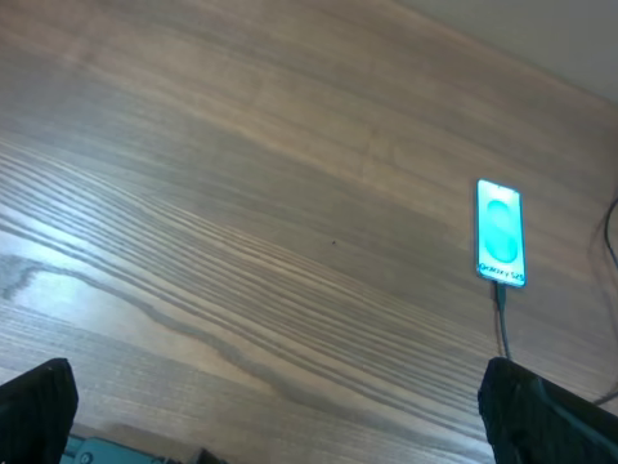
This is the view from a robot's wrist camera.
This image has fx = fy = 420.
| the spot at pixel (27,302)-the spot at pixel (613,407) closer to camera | the spot at pixel (27,302) |
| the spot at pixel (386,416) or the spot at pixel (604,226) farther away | the spot at pixel (604,226) |
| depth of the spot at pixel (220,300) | 43cm |
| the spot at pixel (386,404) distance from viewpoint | 44cm |
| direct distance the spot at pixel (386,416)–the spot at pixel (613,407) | 30cm |
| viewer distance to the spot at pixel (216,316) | 42cm |
